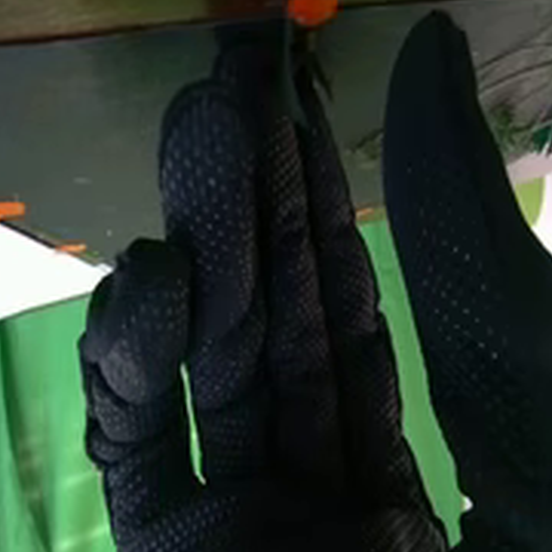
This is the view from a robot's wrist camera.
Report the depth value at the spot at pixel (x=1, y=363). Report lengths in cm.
Around 117.2 cm.
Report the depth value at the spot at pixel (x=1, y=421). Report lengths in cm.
Around 116.0 cm.
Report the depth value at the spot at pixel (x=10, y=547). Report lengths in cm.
Around 113.8 cm.
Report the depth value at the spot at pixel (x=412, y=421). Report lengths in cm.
Around 139.7 cm.
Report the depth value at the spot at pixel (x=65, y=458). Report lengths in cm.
Around 119.2 cm.
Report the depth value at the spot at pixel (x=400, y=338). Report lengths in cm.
Around 141.1 cm.
